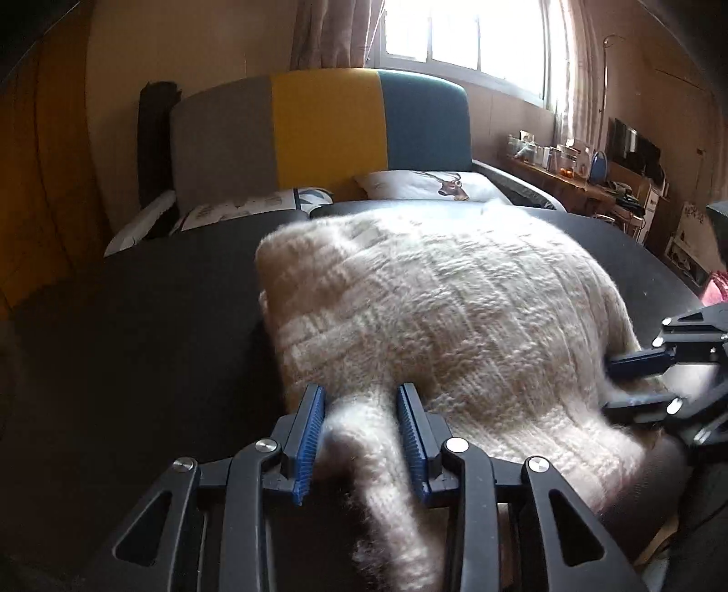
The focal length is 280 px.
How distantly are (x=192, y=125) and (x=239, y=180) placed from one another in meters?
0.290

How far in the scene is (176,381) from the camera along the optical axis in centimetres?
16.8

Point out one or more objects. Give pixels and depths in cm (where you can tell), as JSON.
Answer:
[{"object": "cluttered wooden side table", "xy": [568, 181], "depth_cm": 88.4}, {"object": "curtain", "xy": [336, 33]}, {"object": "black counter", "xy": [136, 318], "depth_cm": 22.0}, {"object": "bright window", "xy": [463, 32]}, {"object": "white knit", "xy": [436, 310], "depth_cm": 12.2}, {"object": "deer", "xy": [452, 189], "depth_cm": 78.0}]

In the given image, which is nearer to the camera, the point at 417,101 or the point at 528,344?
the point at 528,344

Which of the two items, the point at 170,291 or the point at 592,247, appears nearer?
the point at 170,291

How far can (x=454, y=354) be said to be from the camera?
11.7 cm

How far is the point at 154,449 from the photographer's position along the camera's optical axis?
127 mm

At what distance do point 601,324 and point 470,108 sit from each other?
146.4cm

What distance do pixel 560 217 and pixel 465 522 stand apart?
0.645 metres

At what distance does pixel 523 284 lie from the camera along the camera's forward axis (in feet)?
0.426

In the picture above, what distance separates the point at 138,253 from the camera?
33.8cm

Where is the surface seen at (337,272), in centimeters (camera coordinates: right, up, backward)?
(-1.1, 2.2, -14.0)

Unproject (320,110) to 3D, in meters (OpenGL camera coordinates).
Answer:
(-0.130, 0.681, -0.741)

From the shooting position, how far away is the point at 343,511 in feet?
0.368

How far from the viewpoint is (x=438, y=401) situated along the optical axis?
0.114 m

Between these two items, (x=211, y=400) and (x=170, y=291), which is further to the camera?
(x=170, y=291)

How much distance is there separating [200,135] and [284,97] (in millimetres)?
306

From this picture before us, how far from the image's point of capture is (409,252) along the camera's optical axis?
14.1 centimetres
